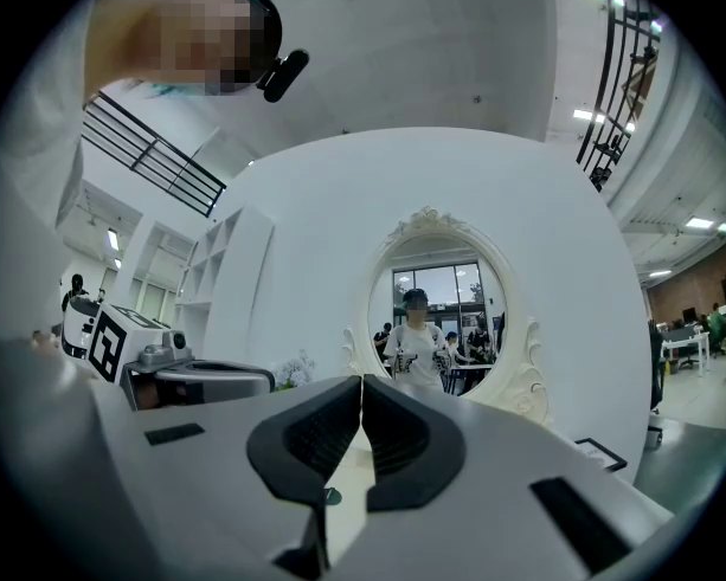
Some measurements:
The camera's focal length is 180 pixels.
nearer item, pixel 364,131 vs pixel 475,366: Pixel 475,366.
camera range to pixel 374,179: 83.7cm.
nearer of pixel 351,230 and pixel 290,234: Pixel 351,230.
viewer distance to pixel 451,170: 66.2cm.
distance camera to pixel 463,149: 68.3cm.
